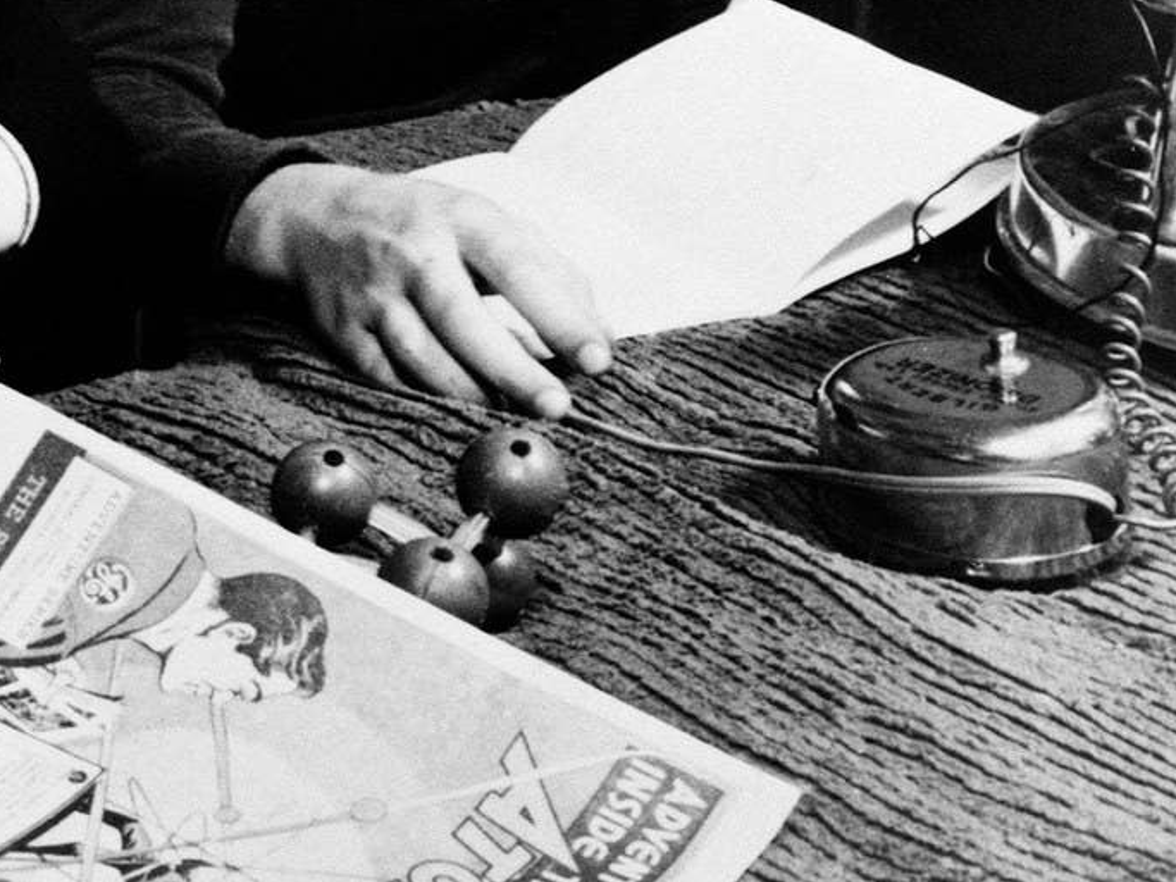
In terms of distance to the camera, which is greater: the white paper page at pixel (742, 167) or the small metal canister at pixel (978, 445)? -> the white paper page
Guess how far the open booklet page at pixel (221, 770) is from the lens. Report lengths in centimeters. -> about 111.4 cm
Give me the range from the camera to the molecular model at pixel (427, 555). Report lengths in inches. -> about 47.0 in
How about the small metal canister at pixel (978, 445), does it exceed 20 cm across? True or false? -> false
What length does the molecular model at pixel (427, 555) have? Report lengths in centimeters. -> about 7.2 cm
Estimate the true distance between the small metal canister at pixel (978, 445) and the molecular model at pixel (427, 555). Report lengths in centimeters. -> about 15.1 cm
